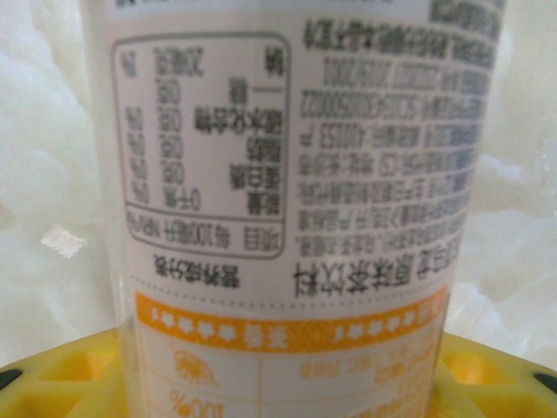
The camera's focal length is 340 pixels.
Estimate how far the plastic bottle at 288,200 lies from pixel 516,250 in the physical scene. Tell me briefly. -> Just about 9.2 cm.
Please compare the plastic bottle at 288,200 and pixel 501,250 and say which is nearer to the camera. Answer in a sentence. -> The plastic bottle at 288,200 is the nearer one.
the depth at pixel 124,110? Tell me briefly. -> Roughly 4.7 cm.
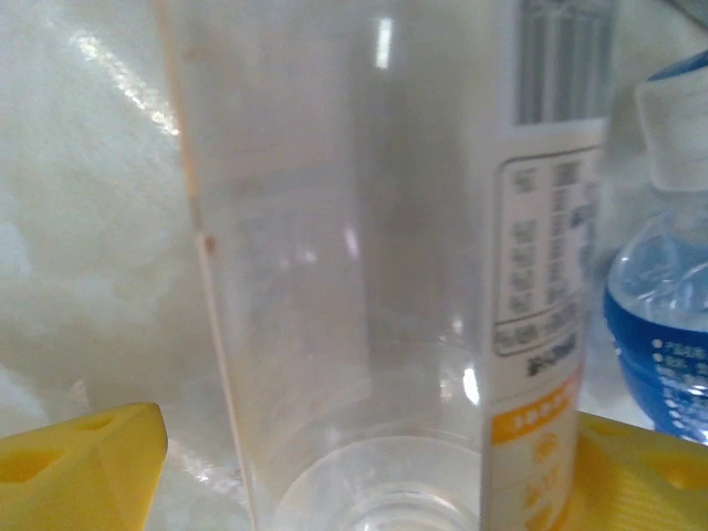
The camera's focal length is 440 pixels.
Estimate how far pixel 621,325 lies from the blue-labelled bottle at 664,354 in the physical scene. Tell me briefly. -> Just about 1.1 cm.
the depth at the blue-labelled bottle at 664,354? Tell me briefly. -> Roughly 8.3 cm.
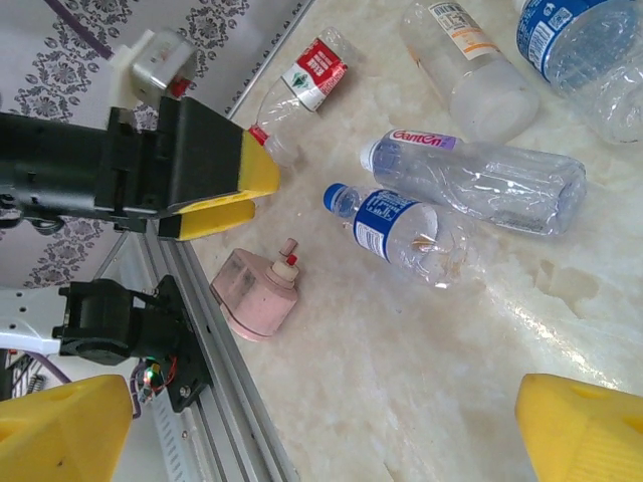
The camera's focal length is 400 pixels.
Estimate how far the orange-labelled bottle at 467,65 lies from pixel 378,21 in the physical scene. Tell me briefly. -> Just about 21.8 cm.
the depth at the red-labelled bottle at 306,80? Tell me briefly. -> Roughly 46.1 cm.
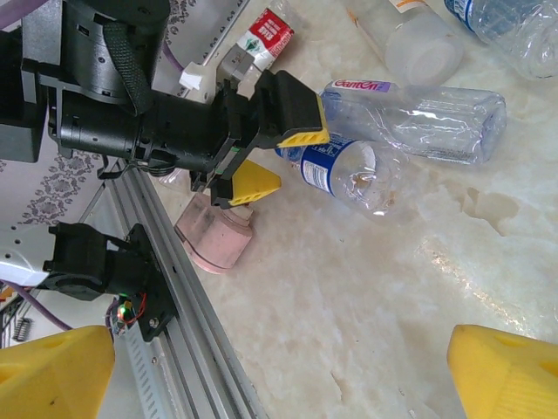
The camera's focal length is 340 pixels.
Estimate how far the blue-label bottle at 349,170 lies from pixel 22,175 in the physical scene. Tell me briefly. -> Just about 66.3 cm.
the depth at the blue-label bottle at 349,170? Tell me briefly. -> Roughly 28.9 cm.
